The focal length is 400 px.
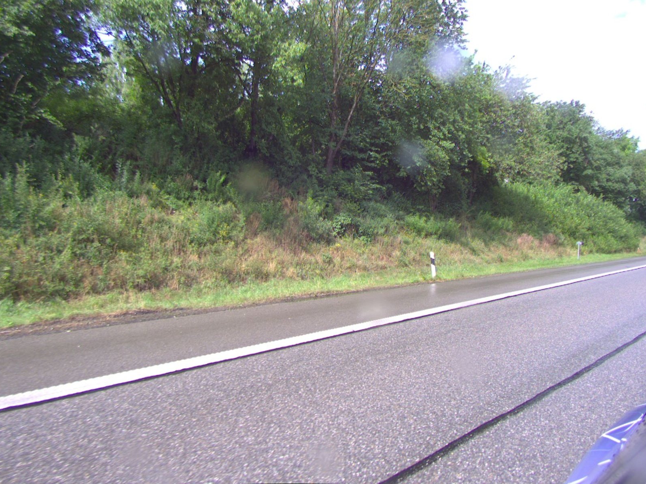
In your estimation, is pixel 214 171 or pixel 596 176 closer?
pixel 214 171

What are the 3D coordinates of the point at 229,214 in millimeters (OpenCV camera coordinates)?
(-3345, -923, 13996)

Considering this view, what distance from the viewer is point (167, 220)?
12544 mm

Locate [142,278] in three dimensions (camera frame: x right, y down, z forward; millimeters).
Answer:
(-4772, 935, 10268)

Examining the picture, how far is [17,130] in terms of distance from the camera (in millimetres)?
11889

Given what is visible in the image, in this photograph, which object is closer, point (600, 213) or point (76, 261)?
point (76, 261)

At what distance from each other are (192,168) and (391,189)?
12.9 metres

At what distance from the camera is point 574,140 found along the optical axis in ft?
159

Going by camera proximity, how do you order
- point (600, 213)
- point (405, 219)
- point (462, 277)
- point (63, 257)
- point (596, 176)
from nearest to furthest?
point (63, 257)
point (462, 277)
point (405, 219)
point (600, 213)
point (596, 176)

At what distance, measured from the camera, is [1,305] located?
7.88 meters

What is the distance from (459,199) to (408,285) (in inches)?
751

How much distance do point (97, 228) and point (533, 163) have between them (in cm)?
2993

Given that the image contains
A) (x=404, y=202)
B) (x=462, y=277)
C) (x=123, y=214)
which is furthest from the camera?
(x=404, y=202)

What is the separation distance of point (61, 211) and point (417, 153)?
16312mm

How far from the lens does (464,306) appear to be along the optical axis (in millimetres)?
9064

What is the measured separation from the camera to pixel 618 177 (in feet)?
182

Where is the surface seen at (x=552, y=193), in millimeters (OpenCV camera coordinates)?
(23477, -4796, 43152)

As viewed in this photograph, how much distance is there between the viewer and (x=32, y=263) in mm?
8882

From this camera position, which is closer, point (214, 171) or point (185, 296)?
point (185, 296)

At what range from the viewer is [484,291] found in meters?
11.9

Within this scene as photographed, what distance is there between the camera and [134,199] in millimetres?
13450

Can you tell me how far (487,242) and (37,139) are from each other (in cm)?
2443

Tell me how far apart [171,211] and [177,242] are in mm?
2609
